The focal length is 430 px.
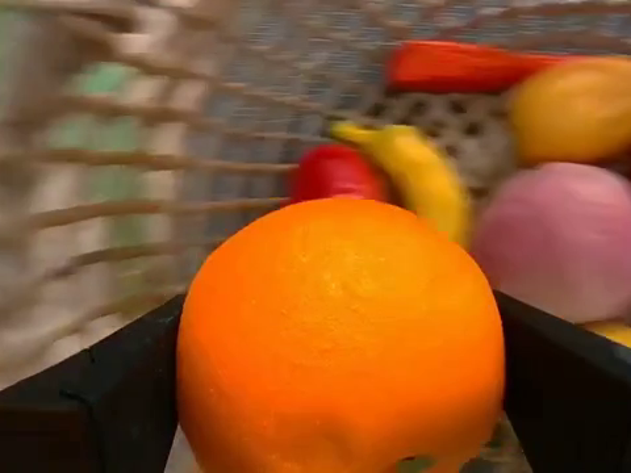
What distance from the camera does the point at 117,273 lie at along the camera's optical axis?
16.5 centimetres

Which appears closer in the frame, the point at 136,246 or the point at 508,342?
the point at 508,342

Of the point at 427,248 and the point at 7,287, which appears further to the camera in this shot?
the point at 7,287

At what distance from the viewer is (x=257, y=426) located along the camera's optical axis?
7.0cm

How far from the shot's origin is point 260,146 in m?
0.25

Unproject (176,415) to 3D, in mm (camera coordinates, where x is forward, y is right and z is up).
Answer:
(86, -29, -37)

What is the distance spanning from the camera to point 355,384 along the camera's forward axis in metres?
0.07

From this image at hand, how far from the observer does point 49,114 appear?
128mm

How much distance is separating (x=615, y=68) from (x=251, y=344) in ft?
0.76

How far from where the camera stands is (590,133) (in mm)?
212

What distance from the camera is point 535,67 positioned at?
0.804 feet

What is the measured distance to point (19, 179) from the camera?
0.412ft

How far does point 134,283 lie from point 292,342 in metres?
0.12

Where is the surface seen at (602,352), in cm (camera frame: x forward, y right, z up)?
(7.3, 4.8, -2.0)

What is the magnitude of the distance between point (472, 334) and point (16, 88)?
0.441 ft

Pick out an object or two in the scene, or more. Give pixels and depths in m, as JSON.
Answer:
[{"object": "glossy red pepper", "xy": [329, 171], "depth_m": 0.239}, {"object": "matte pink fruit", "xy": [571, 239], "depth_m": 0.178}, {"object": "lemon", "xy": [588, 108], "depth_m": 0.211}, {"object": "carrot", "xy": [468, 65], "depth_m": 0.251}, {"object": "curved yellow banana", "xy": [416, 171], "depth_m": 0.235}]

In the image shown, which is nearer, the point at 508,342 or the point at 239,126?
the point at 508,342
